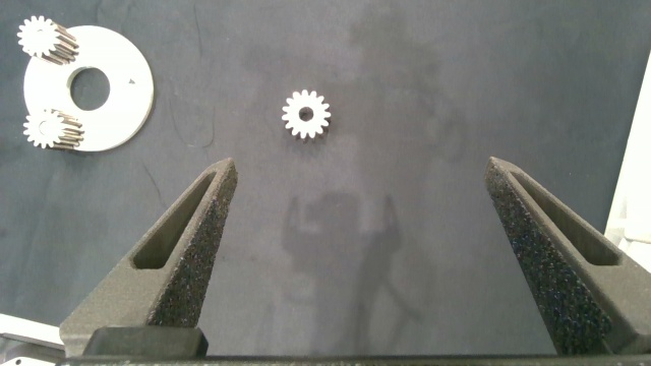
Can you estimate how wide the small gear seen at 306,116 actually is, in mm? About 49 millimeters
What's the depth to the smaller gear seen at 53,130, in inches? About 13.2 inches
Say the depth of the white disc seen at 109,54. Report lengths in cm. About 36.2 centimeters
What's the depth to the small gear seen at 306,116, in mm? About 359 millimeters
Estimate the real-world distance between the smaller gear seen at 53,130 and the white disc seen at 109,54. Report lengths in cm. About 10.1 centimeters
